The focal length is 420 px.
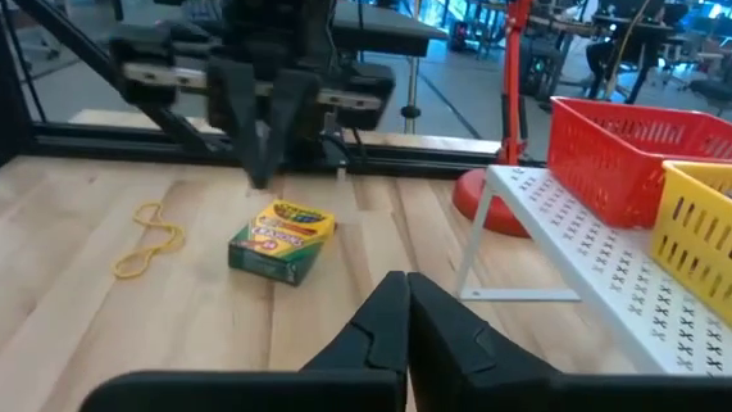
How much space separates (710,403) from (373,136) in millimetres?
704

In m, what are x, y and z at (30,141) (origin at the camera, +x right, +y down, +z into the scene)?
(-0.429, -0.082, 0.534)

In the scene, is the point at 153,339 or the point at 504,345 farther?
the point at 153,339

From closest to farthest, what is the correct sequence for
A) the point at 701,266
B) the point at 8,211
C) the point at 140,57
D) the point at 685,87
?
1. the point at 701,266
2. the point at 140,57
3. the point at 8,211
4. the point at 685,87

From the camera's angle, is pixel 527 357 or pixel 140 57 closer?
pixel 527 357

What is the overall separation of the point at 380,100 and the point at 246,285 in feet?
0.676

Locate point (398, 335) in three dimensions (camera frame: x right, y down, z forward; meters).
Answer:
(0.005, 0.022, 0.070)

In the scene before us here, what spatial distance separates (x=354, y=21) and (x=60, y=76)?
3080 mm

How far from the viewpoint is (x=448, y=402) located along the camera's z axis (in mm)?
65

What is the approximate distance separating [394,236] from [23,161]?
0.474 metres

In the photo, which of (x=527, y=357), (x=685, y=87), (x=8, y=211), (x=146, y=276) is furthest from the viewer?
(x=685, y=87)

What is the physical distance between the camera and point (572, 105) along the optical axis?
1.078ft

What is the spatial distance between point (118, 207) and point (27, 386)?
23.2cm

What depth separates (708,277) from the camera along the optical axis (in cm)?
20.7

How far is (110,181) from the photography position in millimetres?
509

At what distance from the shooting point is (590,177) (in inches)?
11.27

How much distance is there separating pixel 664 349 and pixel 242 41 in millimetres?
292

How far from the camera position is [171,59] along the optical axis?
0.271 m

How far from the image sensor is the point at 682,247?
0.221m

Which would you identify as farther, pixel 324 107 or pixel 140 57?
pixel 324 107

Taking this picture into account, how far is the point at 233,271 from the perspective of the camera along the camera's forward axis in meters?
0.396

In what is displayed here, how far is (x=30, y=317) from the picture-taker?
12.59 inches

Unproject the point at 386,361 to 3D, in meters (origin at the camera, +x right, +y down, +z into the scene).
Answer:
(0.003, 0.023, 0.061)
